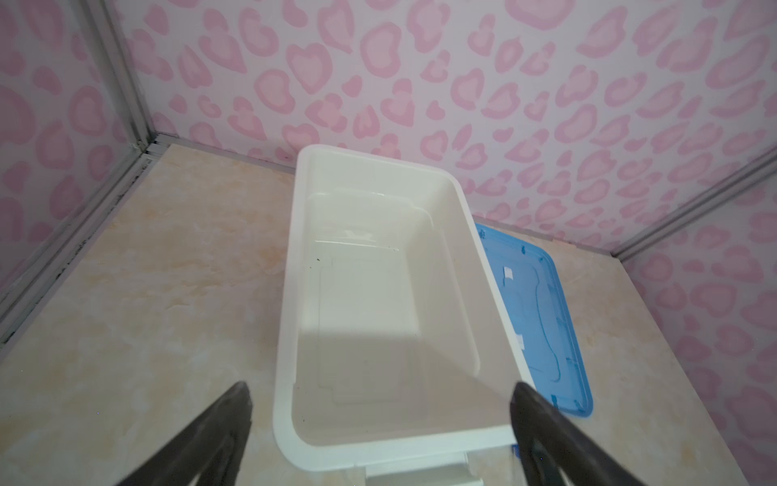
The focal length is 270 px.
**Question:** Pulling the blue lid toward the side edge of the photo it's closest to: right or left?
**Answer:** right

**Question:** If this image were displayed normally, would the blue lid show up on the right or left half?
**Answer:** right

